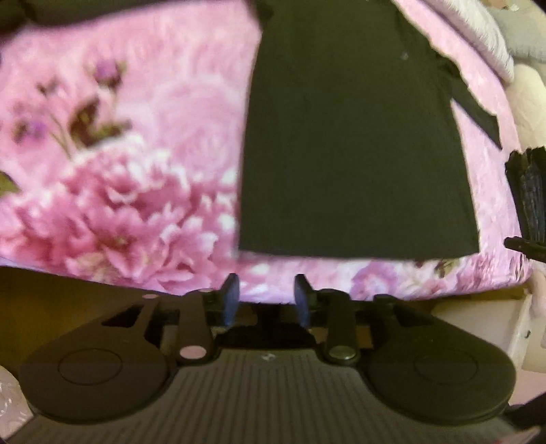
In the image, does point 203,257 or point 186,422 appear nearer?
point 186,422

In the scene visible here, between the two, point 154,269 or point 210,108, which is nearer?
point 154,269

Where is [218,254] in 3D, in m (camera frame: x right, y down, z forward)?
(-0.052, 0.035, 0.251)

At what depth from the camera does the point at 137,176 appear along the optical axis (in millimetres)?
229

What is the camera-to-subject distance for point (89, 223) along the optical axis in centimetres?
20.3

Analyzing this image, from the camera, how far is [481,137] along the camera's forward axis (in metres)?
0.45

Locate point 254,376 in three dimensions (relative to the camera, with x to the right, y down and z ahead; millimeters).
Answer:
(-4, 38, 53)

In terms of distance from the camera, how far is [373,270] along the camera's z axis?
12.52 inches

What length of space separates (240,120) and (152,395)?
0.945 feet

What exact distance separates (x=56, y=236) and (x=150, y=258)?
10.6 centimetres

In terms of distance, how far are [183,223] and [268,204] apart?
0.300 ft

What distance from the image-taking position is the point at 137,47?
252 millimetres

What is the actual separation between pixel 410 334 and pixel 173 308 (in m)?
0.08

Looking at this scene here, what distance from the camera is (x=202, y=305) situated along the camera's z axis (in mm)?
90

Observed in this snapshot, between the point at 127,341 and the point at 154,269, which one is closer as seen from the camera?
the point at 127,341

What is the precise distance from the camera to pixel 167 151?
0.25 meters

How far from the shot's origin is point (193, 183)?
252 mm

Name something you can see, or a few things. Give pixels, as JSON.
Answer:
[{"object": "dark long-sleeved shirt", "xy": [355, 143]}]
